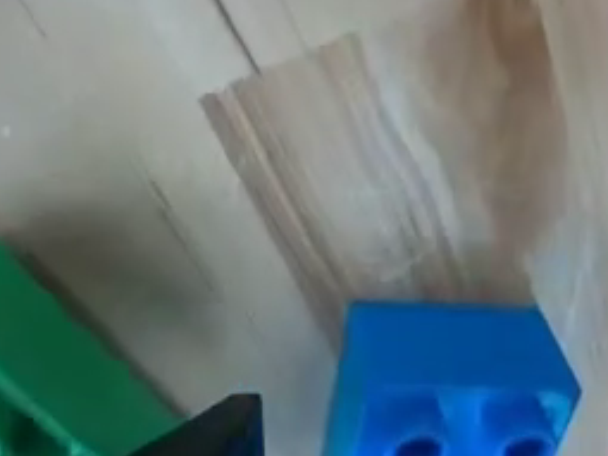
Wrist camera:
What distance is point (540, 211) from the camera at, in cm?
About 11.3 cm.
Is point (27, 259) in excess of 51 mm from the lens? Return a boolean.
true
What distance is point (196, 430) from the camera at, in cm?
Maybe 9.0 cm.
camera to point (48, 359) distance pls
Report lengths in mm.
About 102 mm.
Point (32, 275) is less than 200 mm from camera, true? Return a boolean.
true
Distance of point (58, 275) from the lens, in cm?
About 11.2 cm.
